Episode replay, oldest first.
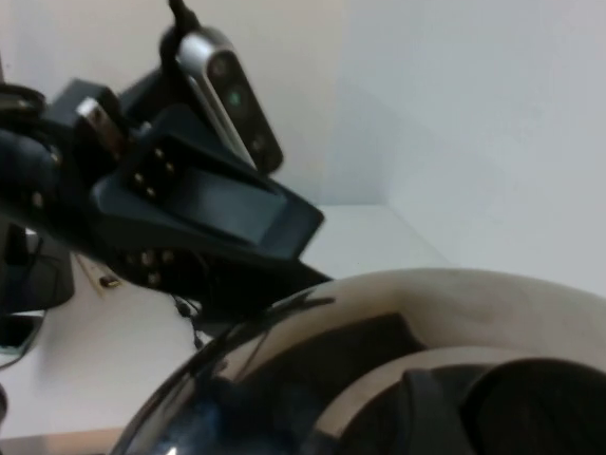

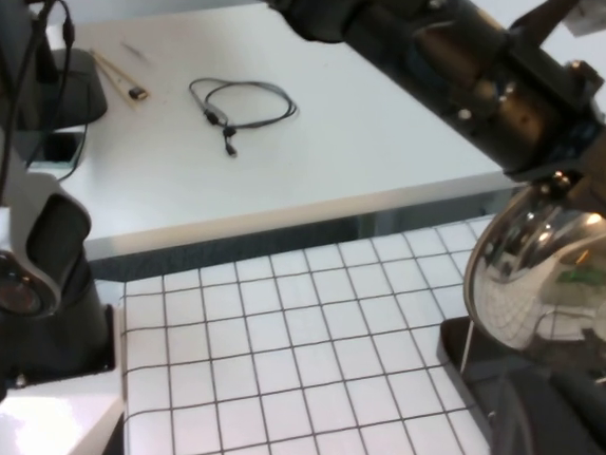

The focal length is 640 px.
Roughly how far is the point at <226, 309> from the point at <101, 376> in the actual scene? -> 5.4 inches
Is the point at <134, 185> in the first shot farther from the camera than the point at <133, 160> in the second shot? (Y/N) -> N
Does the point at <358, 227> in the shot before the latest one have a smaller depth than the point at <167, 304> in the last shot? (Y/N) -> N
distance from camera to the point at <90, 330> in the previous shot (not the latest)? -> 30.8 inches
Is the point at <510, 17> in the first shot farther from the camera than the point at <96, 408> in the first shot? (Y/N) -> Y
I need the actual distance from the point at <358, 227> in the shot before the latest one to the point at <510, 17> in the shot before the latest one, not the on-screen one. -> 18.0 inches
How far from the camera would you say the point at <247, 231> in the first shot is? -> 7.5 inches
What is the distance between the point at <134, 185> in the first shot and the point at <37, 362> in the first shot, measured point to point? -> 23.5 inches
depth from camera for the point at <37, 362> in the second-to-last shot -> 28.3 inches
